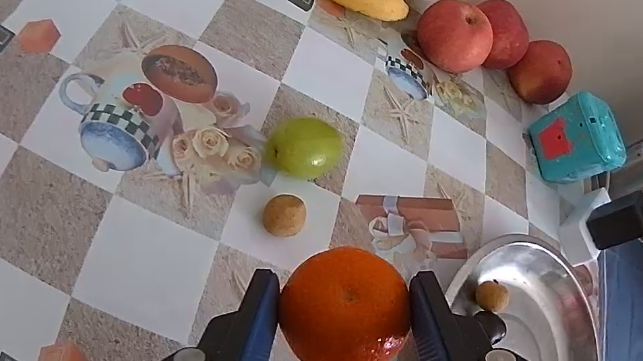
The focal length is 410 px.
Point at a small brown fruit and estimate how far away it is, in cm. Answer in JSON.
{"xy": [285, 212], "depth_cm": 23.1}
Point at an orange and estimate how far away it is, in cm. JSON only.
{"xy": [345, 309], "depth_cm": 10.5}
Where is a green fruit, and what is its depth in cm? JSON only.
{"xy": [304, 148], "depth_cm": 23.9}
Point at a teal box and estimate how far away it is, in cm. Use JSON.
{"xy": [577, 139], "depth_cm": 37.6}
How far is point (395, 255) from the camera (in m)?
0.283
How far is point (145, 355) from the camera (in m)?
0.181
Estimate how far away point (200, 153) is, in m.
0.240
